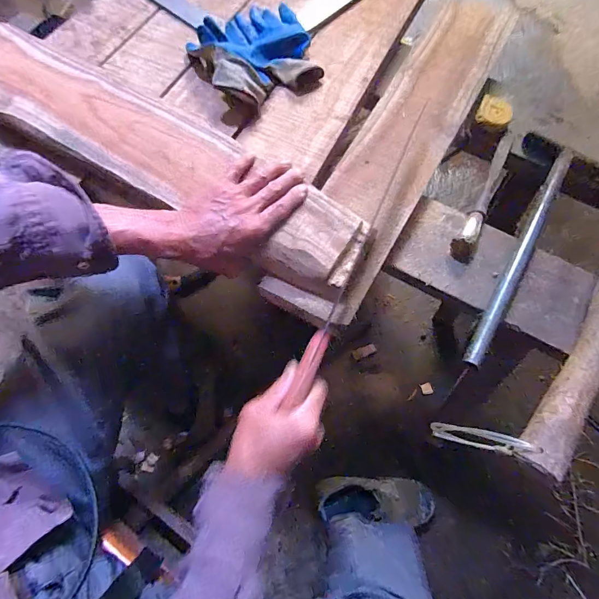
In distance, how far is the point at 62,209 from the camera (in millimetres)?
332

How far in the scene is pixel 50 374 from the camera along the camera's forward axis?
1.473 feet

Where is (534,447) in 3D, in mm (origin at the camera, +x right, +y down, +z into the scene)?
(241, 152, 369)

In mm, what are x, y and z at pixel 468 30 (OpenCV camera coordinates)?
(294, -468, 626)

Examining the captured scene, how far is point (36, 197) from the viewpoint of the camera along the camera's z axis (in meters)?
0.321

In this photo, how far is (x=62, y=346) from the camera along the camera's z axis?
0.459 metres

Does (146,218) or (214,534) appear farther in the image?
(146,218)

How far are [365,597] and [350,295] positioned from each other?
333 millimetres

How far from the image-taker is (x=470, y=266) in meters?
0.494

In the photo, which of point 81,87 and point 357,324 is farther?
point 357,324

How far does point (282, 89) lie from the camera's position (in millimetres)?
566

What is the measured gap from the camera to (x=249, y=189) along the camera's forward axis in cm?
42.5

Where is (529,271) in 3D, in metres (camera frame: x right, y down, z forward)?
(0.317, -0.039, 0.497)

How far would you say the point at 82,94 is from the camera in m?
0.502

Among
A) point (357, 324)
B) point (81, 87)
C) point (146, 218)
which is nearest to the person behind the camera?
point (146, 218)

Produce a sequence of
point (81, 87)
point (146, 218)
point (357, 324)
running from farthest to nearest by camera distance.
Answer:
point (357, 324) → point (81, 87) → point (146, 218)

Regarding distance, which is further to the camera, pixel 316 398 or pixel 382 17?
pixel 382 17

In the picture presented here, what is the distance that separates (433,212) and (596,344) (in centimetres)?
25.7

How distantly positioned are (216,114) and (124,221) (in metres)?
0.269

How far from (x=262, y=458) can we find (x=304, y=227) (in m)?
0.259

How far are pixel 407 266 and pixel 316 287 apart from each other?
0.458ft

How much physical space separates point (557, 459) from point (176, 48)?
769 mm

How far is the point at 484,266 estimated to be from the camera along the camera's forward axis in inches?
19.55
